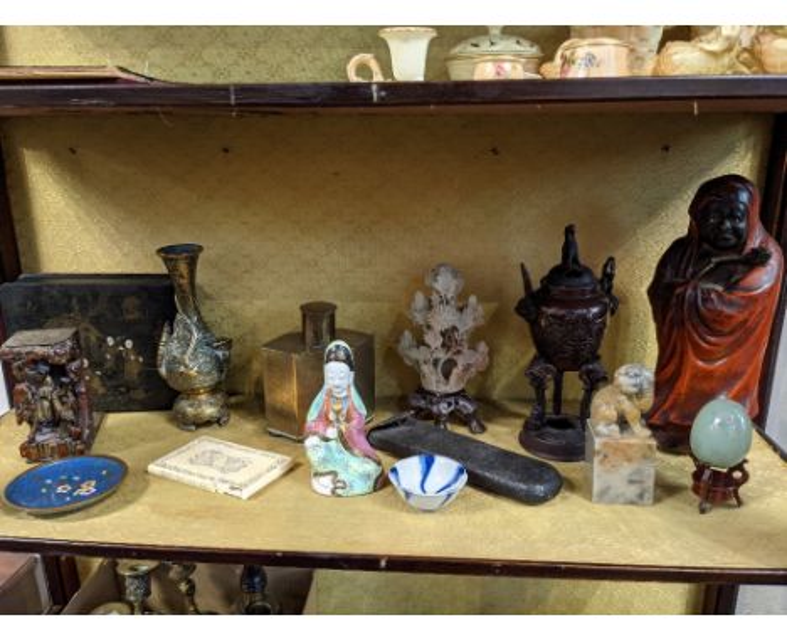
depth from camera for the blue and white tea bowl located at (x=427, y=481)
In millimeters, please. 897 mm
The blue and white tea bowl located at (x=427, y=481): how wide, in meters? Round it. 0.07 m
